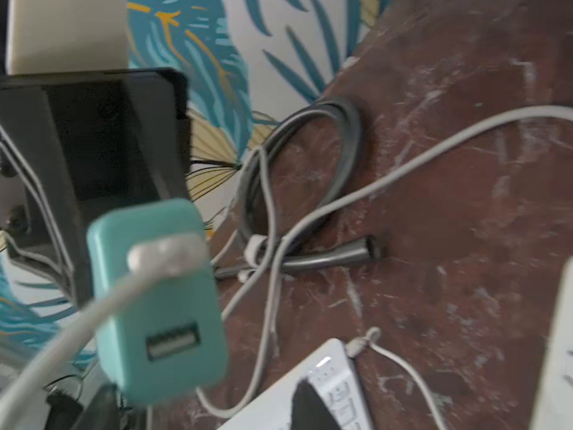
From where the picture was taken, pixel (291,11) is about 60.0cm away.
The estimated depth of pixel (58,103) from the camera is 14.1cm.
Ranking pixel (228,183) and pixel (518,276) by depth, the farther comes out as pixel (228,183).
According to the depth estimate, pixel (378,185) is 40.2cm from the camera.
